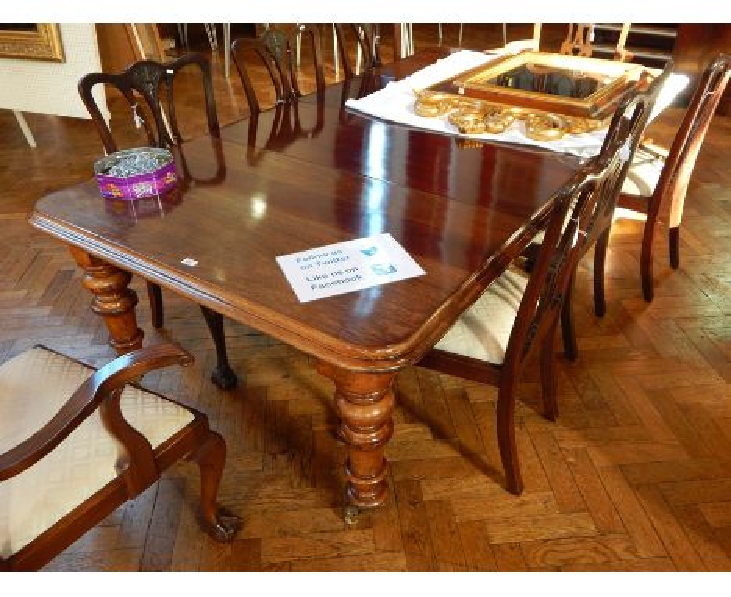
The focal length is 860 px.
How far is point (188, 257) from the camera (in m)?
2.248
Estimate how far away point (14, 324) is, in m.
3.487
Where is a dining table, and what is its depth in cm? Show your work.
Pixel: (320, 208)
Edge pixels: (30, 222), (550, 213)
Span in pixels = sqrt((550 - 30)**2 + (222 - 213)**2) = 520 px
Real span ~ 146.9 cm
Depth = focal length * real span / span in pixels = 860 * 146.9 / 520 = 242.9 cm
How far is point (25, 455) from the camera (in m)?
1.829
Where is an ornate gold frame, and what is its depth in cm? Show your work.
Pixel: (524, 103)
Edge pixels: (414, 105), (639, 83)
Span in pixels = sqrt((639 - 414)**2 + (105 - 83)**2) = 226 px
Real span ~ 82.0 cm
Depth = focal length * real span / span in pixels = 860 * 82.0 / 226 = 312.0 cm
